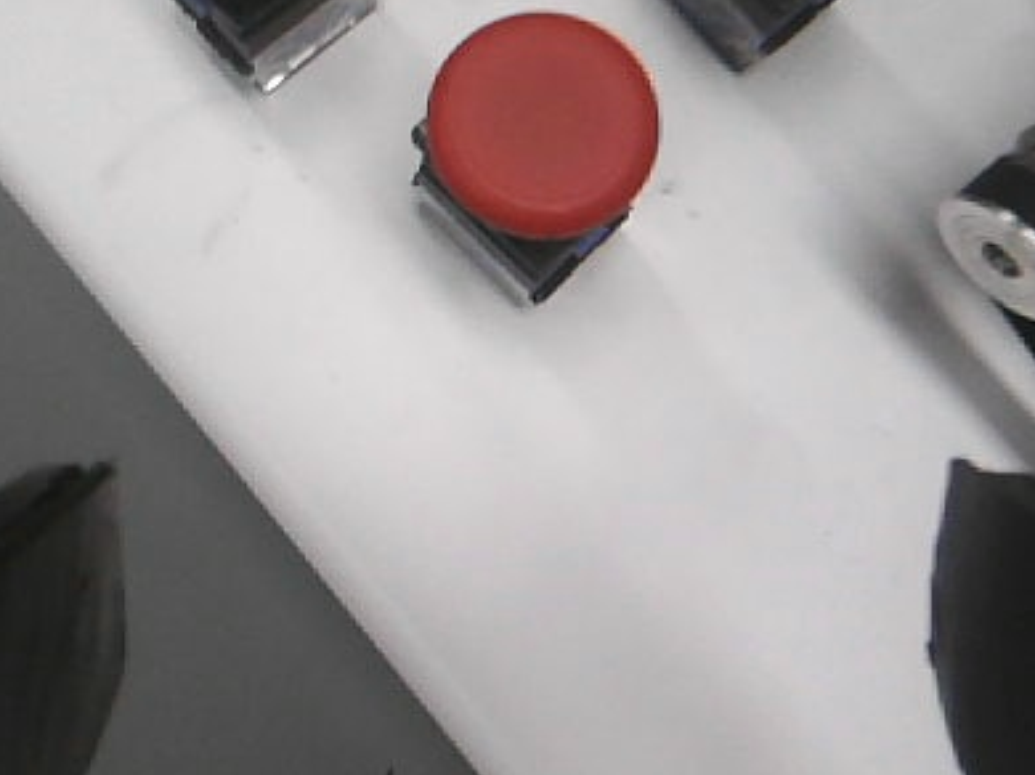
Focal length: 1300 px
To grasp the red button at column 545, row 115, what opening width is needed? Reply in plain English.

The width of the red button at column 545, row 115 is 3.7 cm.

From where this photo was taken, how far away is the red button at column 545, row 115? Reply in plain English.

Relative to the camera, the red button at column 545, row 115 sits at a depth of 20.9 cm.

